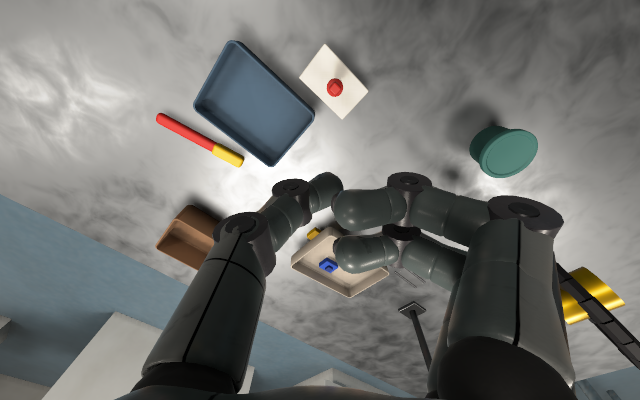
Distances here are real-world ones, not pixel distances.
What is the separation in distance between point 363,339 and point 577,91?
70.3 centimetres

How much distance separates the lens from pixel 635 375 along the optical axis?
2.40 meters

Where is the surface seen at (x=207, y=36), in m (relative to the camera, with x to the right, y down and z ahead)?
(-0.147, -0.213, 0.302)

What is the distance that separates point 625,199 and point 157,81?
31.25 inches

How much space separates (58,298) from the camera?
2.02 metres

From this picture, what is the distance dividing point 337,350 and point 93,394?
7.274 feet

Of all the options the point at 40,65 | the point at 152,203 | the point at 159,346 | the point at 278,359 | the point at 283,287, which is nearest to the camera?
the point at 159,346

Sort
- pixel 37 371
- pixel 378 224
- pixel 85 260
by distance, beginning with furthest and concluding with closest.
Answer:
pixel 37 371 > pixel 85 260 > pixel 378 224

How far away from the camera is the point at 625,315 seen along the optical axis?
58.0 centimetres

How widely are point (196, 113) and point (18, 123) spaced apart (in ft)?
0.97

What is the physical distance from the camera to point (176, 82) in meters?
0.33

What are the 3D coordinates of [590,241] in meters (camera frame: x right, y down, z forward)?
(0.537, 0.082, 0.460)

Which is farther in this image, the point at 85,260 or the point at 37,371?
the point at 37,371

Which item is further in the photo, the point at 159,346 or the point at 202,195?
the point at 202,195

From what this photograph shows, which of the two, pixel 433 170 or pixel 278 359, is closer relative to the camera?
pixel 433 170

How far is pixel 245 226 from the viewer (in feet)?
0.27

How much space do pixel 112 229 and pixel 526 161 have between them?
75.1 centimetres

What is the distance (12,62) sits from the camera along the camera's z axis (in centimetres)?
32.6

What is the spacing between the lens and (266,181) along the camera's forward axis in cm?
41.3

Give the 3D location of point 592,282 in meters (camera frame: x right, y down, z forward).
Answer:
(0.335, 0.102, 0.285)

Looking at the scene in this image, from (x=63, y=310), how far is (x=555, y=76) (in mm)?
3421

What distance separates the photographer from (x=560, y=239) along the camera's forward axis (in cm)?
46.0

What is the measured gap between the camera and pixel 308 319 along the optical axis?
635 mm
